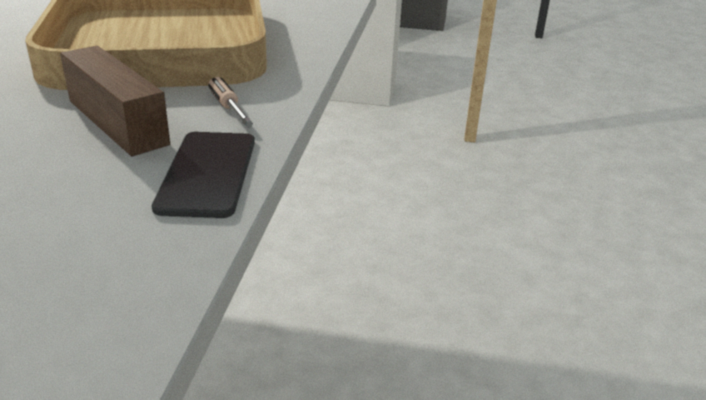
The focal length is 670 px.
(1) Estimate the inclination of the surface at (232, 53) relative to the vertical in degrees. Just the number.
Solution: 0
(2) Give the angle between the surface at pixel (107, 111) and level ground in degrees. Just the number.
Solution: 90
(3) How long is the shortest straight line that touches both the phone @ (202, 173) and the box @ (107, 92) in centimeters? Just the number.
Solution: 1.3
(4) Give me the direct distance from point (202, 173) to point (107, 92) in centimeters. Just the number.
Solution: 13.1
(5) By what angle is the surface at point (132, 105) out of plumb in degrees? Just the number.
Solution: 1
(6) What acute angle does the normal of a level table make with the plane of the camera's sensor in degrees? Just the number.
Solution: 32
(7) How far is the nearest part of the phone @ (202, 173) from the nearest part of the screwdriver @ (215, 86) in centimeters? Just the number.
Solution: 1.3
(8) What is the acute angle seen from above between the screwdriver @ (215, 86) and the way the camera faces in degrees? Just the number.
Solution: 28
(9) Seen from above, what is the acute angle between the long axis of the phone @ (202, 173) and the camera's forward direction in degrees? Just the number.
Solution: 1
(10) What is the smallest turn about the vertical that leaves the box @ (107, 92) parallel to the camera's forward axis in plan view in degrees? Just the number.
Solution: 41
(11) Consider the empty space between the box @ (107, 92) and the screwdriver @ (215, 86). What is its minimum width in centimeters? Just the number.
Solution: 7.8
